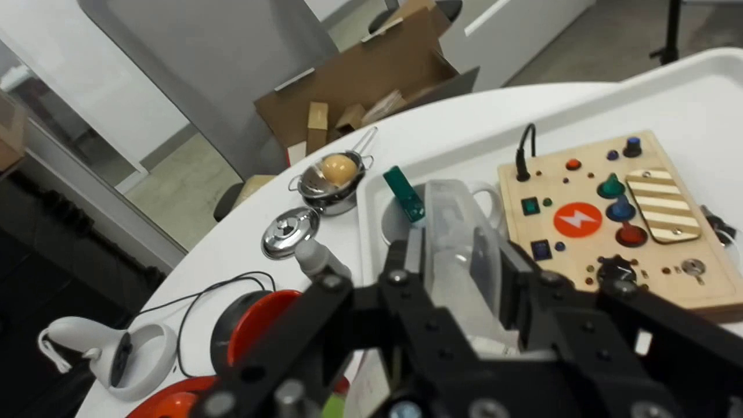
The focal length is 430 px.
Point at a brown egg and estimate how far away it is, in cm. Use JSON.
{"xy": [339, 166], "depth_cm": 61.7}
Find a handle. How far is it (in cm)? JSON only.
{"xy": [496, 212], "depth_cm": 47.3}
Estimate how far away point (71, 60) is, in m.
2.74
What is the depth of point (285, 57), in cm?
109.9
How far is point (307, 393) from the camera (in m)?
0.10
